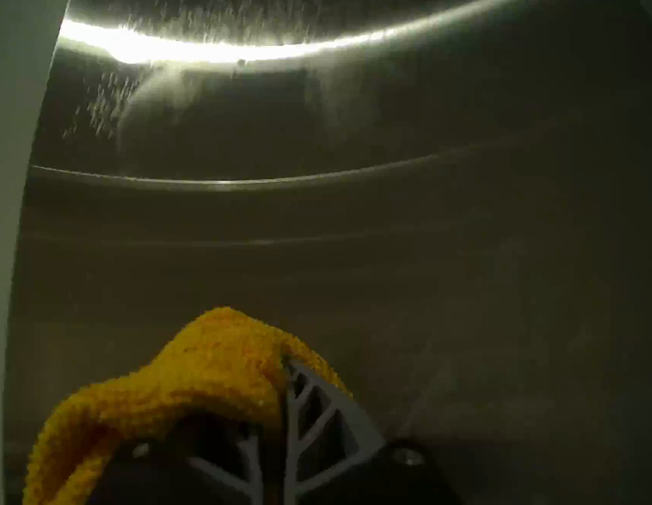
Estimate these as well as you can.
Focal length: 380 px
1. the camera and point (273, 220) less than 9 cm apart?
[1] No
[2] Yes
1
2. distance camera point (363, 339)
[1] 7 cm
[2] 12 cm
2
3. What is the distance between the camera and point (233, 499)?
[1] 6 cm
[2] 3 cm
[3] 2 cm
1
